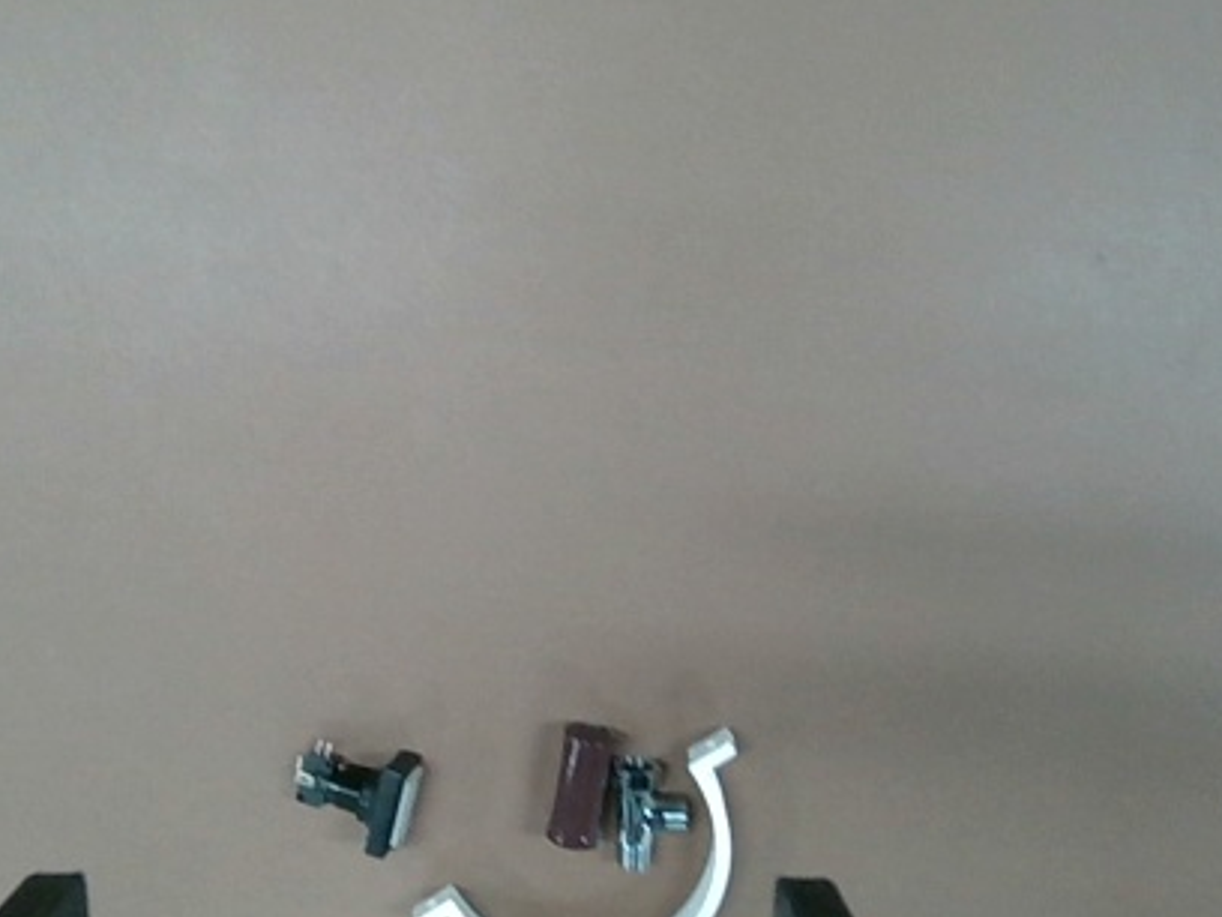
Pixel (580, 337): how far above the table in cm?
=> 0 cm
